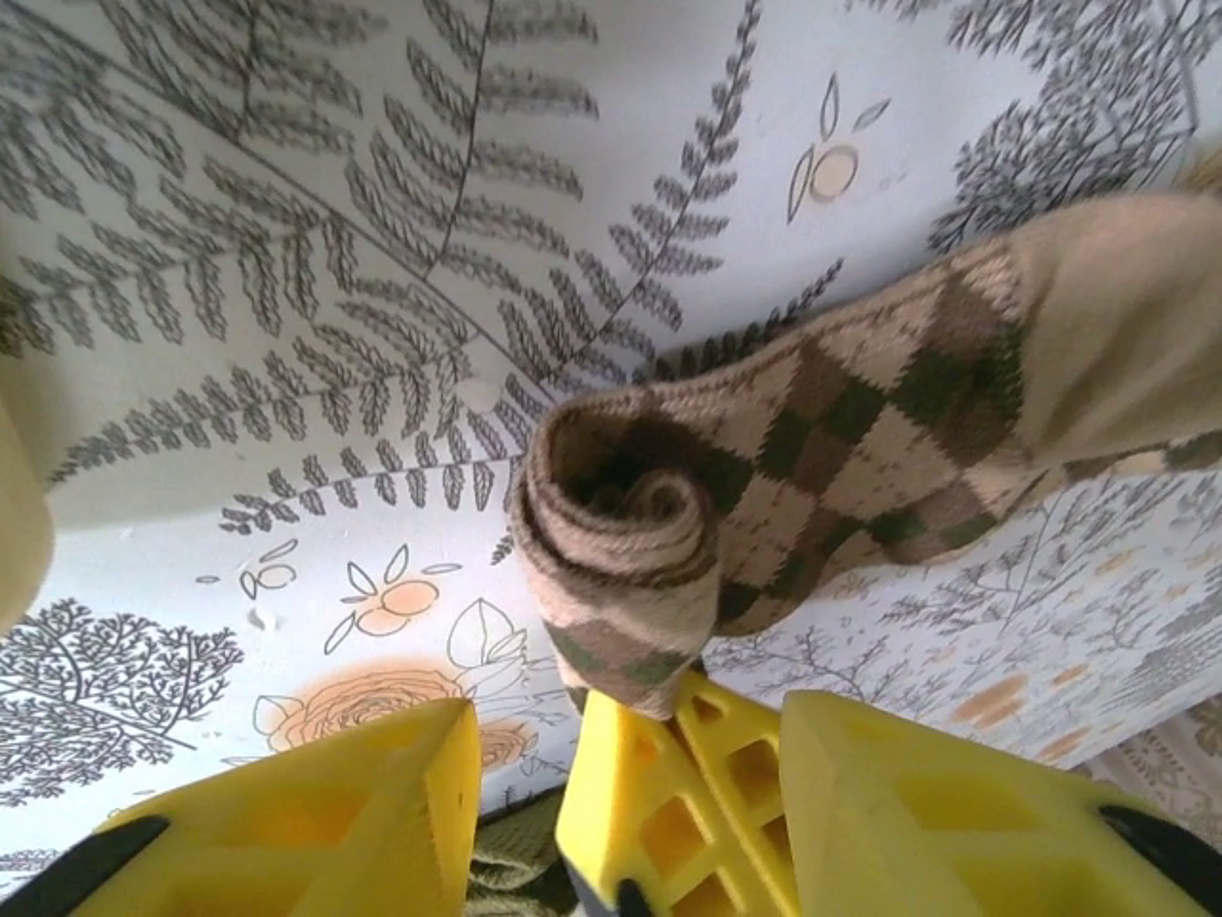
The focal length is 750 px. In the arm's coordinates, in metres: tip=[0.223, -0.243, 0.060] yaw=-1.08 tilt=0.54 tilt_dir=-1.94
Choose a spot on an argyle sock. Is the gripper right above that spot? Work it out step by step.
Argyle sock: pixel (764, 440)
Where the gripper would land: (582, 611)
Gap right in the picture ≈ 0.037 m
Gap up in the picture ≈ 0.004 m
Picture right, in the arm's axes = (cos(yaw), sin(yaw)) = (cos(-1.08), sin(-1.08)) = (0.471, -0.882)
Picture up, in the arm's axes = (-sin(yaw), cos(yaw)) = (0.882, 0.471)
Move = gap right · picture right + gap up · picture up = 0.037 · (0.471, -0.882) + 0.004 · (0.882, 0.471) = (0.021, -0.031) m
Target = tip + move = (0.223, -0.243) + (0.021, -0.031) = (0.244, -0.274) m
Distance to move = √(0.021² + (-0.031)²) = 0.037 m
Lined up (within 0.02 m)? 0.037 ≥ 0.02, so no
